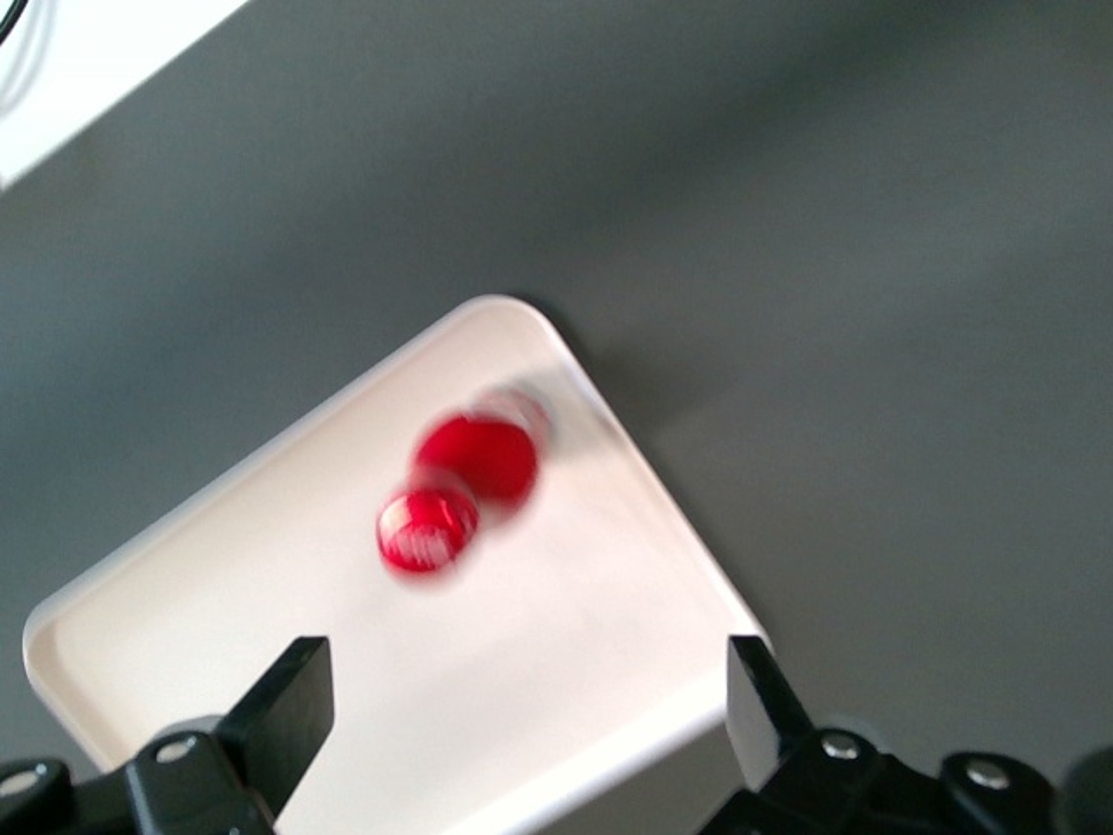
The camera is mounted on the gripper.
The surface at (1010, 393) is 0.0 inches above the work surface.
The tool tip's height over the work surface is 8.5 inches.
